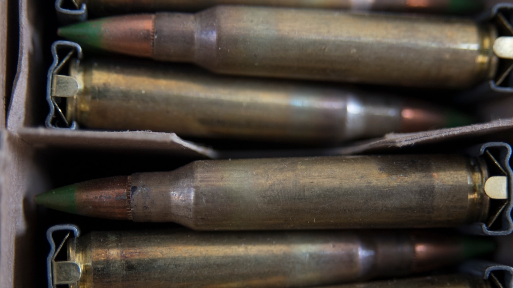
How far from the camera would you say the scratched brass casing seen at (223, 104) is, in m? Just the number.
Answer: 0.075
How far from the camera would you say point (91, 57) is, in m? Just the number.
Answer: 0.076
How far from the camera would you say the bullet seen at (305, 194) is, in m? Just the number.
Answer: 0.069
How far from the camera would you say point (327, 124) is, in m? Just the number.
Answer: 0.077
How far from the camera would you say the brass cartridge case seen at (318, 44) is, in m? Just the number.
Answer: 0.073
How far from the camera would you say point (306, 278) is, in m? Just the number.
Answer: 0.074
